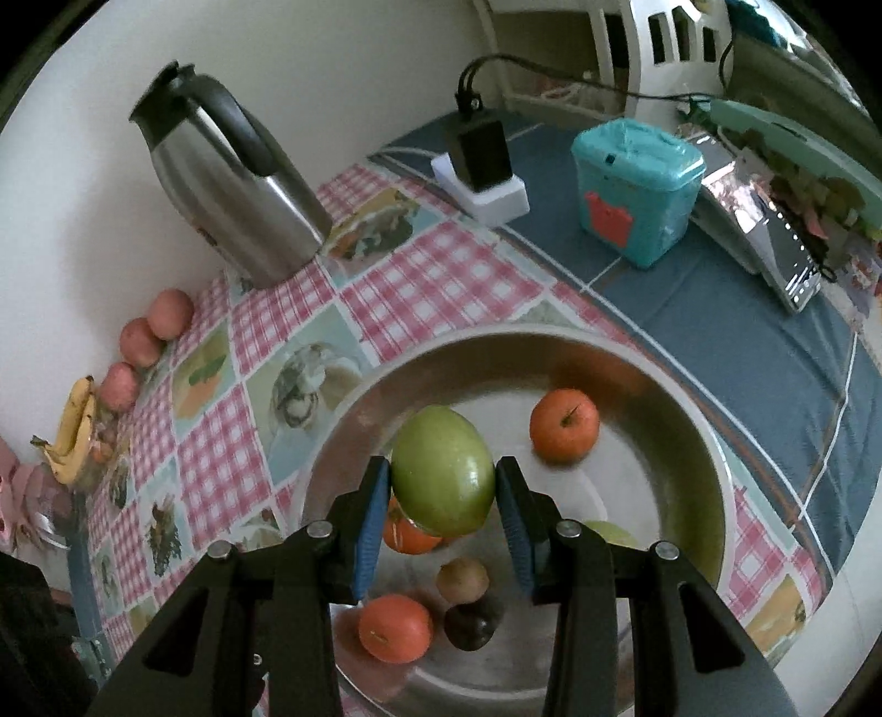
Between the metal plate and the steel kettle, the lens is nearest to the metal plate.
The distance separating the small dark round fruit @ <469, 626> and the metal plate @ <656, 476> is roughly 12.0 cm.
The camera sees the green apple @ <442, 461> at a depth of 10.6 cm.
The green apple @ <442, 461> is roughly 3.5 cm across.
